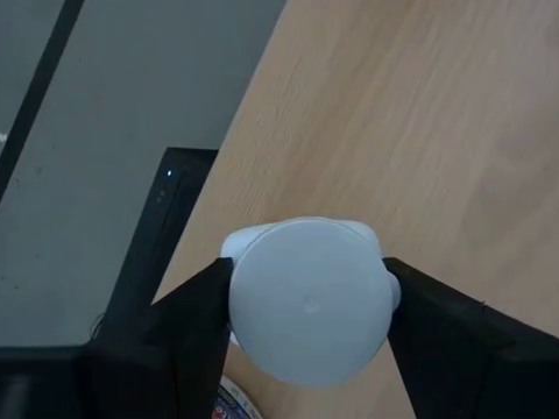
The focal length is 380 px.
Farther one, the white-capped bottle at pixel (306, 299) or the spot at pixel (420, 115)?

spot at pixel (420, 115)

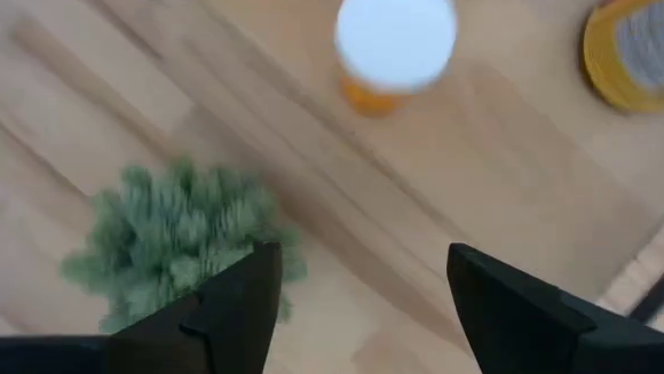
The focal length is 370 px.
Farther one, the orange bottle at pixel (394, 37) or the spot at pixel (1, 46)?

spot at pixel (1, 46)

